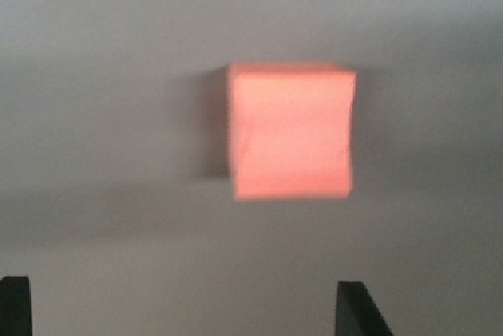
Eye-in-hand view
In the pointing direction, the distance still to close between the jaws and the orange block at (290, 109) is 9.1cm.
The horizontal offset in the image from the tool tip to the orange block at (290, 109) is 4.6cm to the right.
